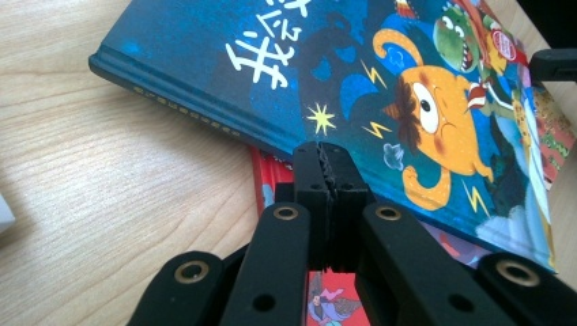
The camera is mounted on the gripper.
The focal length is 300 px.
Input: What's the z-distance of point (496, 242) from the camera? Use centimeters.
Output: roughly 17.7 cm
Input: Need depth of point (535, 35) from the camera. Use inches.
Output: roughly 14.7 in
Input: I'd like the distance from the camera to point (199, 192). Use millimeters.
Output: roughly 144 mm
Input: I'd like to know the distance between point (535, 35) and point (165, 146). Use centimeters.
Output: roughly 46.5 cm
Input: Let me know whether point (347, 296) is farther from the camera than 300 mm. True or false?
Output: false
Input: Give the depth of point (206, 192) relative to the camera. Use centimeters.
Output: roughly 14.5 cm
